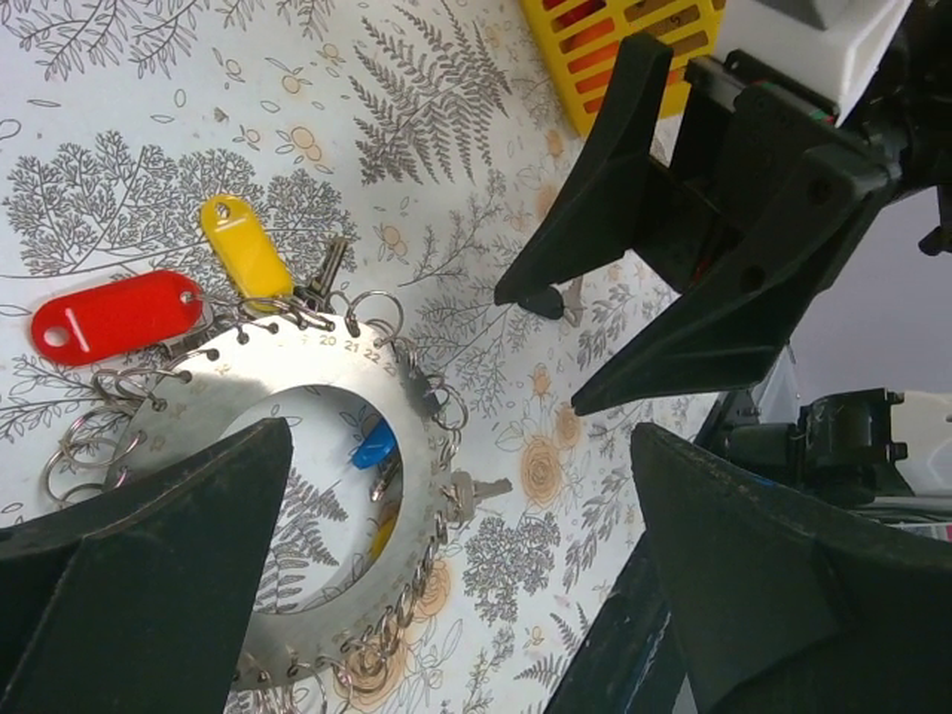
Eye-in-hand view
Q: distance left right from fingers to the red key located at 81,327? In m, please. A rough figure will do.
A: 0.12 m to the left
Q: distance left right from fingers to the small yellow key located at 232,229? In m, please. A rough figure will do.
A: 0.09 m to the left
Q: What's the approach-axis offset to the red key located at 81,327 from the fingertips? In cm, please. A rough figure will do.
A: 4 cm
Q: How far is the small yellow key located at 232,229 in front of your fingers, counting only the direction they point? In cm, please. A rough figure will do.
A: 10 cm
